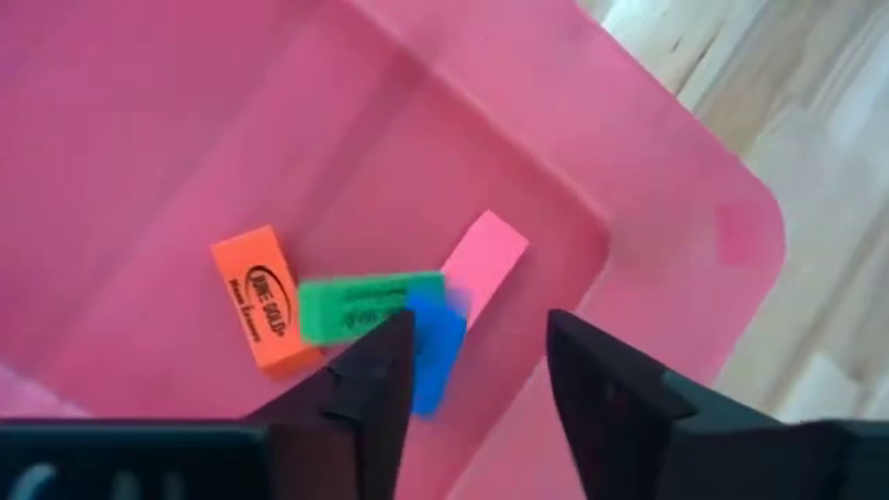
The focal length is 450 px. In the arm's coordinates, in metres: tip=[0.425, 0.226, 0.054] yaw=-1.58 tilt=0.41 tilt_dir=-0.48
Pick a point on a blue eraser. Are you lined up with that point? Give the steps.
Blue eraser: pixel (439, 313)
Spot straight below the gripper: (449, 311)
Error right in the image ≈ -0.004 m
Error up in the image ≈ -0.001 m
Image right, in the arm's axes = (cos(yaw), sin(yaw)) = (cos(-1.58), sin(-1.58)) = (-0.009, -1.000)
Image up, in the arm's axes = (-sin(yaw), cos(yaw)) = (1.000, -0.009)
Move = error right × image right + error up × image up = -0.004 × (-0.009, -1.000) + (-0.001) × (1.000, -0.009) = (-0.001, 0.004) m
Target = tip + move = (0.425, 0.226) + (-0.001, 0.004) = (0.424, 0.230) m
Length of the move = √((-0.001)² + 0.004²) = 0.004 m
Lined up (within 0.02 m)? 0.004 < 0.02, so yes
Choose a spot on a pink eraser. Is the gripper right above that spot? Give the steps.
Pink eraser: pixel (489, 250)
Spot straight below the gripper: (449, 311)
Error right in the image ≈ 0.017 m
Error up in the image ≈ 0.021 m
Image right, in the arm's axes = (cos(yaw), sin(yaw)) = (cos(-1.58), sin(-1.58)) = (-0.009, -1.000)
Image up, in the arm's axes = (-sin(yaw), cos(yaw)) = (1.000, -0.009)
Move = error right × image right + error up × image up = 0.017 × (-0.009, -1.000) + 0.021 × (1.000, -0.009) = (0.021, -0.017) m
Target = tip + move = (0.425, 0.226) + (0.021, -0.017) = (0.446, 0.209) m
Length of the move = √(0.021² + (-0.017)²) = 0.027 m
Lined up (within 0.02 m)? 0.027 ≥ 0.02, so no
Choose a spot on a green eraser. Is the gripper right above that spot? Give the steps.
Green eraser: pixel (347, 304)
Spot straight below the gripper: (449, 311)
Error right in the image ≈ -0.035 m
Error up in the image ≈ 0.003 m
Image right, in the arm's axes = (cos(yaw), sin(yaw)) = (cos(-1.58), sin(-1.58)) = (-0.009, -1.000)
Image up, in the arm's axes = (-sin(yaw), cos(yaw)) = (1.000, -0.009)
Move = error right × image right + error up × image up = -0.035 × (-0.009, -1.000) + 0.003 × (1.000, -0.009) = (0.003, 0.035) m
Target = tip + move = (0.425, 0.226) + (0.003, 0.035) = (0.428, 0.261) m
Length of the move = √(0.003² + 0.035²) = 0.035 m
Lined up (within 0.02 m)? 0.035 ≥ 0.02, so no
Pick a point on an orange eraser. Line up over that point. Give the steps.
Orange eraser: pixel (247, 256)
Spot straight below the gripper: (449, 311)
Error right in the image ≈ -0.068 m
Error up in the image ≈ 0.019 m
Image right, in the arm's axes = (cos(yaw), sin(yaw)) = (cos(-1.58), sin(-1.58)) = (-0.009, -1.000)
Image up, in the arm's axes = (-sin(yaw), cos(yaw)) = (1.000, -0.009)
Move = error right × image right + error up × image up = -0.068 × (-0.009, -1.000) + 0.019 × (1.000, -0.009) = (0.020, 0.068) m
Target = tip + move = (0.425, 0.226) + (0.020, 0.068) = (0.445, 0.294) m
Length of the move = √(0.020² + 0.068²) = 0.071 m
Already lined up (within 0.02 m)? 0.071 ≥ 0.02, so no
